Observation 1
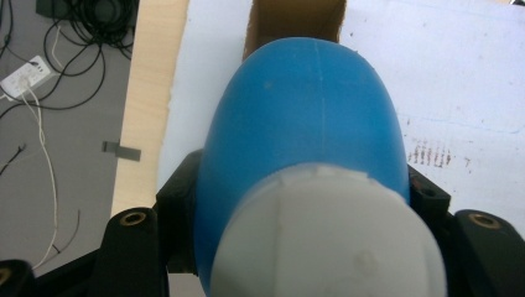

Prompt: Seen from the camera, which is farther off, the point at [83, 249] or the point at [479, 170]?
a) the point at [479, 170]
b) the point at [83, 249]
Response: b

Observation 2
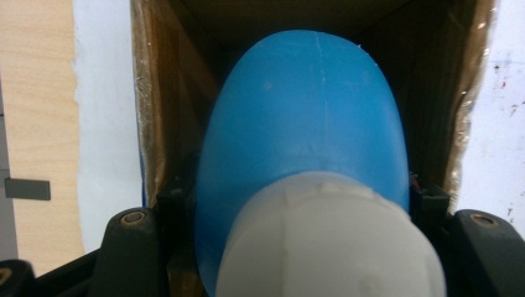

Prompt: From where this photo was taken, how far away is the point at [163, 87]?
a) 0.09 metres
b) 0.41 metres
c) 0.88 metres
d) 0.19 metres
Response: a

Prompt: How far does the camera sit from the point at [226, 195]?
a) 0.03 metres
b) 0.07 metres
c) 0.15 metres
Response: b

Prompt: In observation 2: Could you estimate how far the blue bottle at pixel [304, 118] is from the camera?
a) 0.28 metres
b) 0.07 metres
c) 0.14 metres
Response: b

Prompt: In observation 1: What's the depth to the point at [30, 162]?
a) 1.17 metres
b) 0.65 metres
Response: a

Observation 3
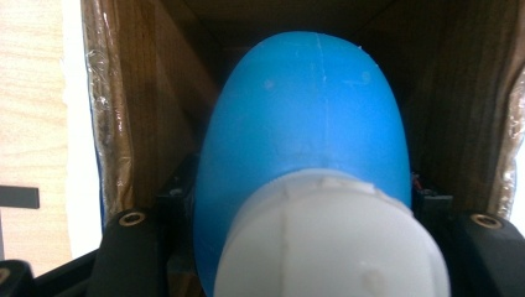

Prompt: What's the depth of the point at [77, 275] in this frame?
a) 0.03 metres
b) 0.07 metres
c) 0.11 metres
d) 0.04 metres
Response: b

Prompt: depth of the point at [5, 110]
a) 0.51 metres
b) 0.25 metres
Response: b

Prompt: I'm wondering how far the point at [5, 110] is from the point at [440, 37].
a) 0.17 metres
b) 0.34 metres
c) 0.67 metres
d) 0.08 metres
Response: b

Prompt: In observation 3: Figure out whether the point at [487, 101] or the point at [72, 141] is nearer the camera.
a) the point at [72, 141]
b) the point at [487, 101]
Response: b

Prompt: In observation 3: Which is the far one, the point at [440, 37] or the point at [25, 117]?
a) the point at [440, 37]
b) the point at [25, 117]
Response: b

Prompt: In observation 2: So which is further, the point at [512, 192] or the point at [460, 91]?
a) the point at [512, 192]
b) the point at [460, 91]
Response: a

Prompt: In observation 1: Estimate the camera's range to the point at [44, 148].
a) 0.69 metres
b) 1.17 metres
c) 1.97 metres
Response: b

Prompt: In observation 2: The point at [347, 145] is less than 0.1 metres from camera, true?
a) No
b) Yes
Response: b

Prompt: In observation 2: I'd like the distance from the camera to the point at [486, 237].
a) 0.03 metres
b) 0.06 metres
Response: b

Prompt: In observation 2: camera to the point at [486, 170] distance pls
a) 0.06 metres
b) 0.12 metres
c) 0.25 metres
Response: c

